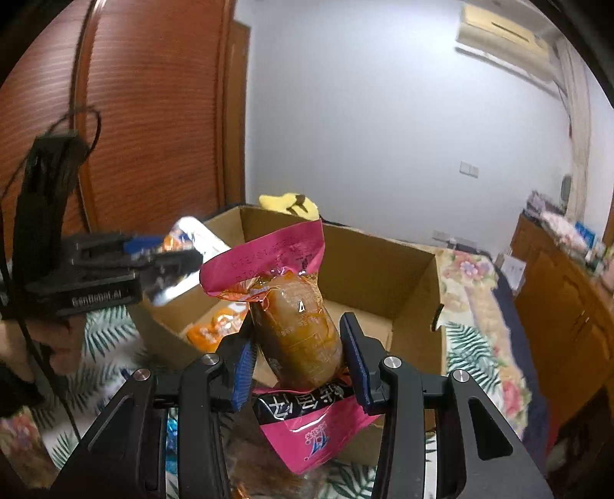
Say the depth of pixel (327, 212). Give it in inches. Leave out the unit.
82.7
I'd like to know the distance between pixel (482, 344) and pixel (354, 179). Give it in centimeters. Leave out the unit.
177.1
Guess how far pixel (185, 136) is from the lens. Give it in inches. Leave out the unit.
33.1
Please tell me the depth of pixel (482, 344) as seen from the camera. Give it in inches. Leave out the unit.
11.0
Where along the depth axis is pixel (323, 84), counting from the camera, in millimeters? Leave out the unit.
1561
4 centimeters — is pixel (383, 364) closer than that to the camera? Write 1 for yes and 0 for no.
0
